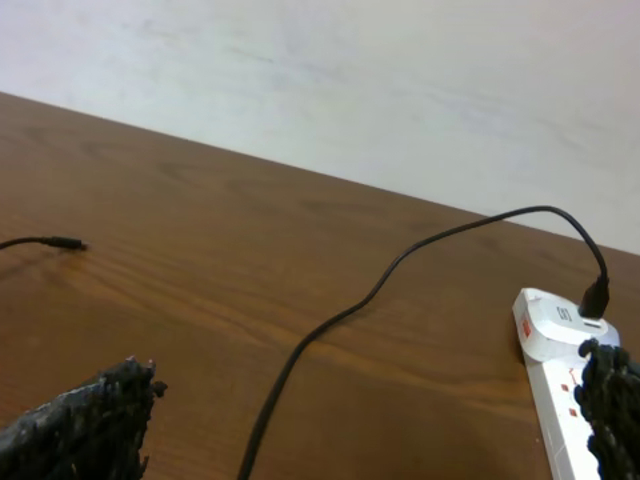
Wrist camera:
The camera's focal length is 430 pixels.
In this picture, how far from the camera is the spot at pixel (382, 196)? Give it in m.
0.586
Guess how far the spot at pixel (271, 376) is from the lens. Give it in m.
0.307
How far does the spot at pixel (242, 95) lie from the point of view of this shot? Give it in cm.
59.6
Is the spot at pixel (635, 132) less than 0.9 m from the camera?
Yes
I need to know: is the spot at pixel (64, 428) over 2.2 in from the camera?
Yes
